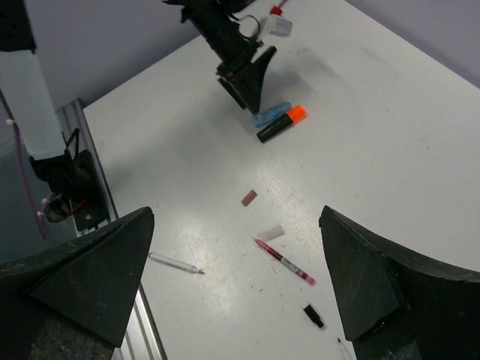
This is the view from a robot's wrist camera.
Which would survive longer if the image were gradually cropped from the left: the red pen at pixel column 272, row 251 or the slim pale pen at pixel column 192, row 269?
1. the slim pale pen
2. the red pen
2
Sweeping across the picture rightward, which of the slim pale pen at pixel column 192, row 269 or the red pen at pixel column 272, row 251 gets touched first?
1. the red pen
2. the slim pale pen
2
